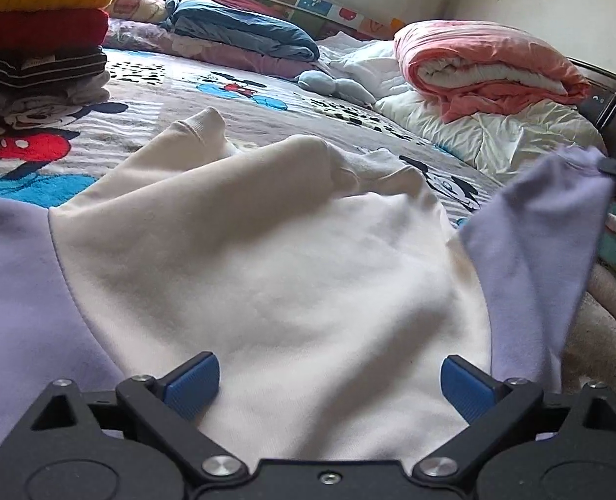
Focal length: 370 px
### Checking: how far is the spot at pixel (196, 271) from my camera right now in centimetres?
~18.8cm

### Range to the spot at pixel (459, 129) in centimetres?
~87.3cm

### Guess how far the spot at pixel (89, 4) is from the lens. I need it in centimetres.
~31.9cm

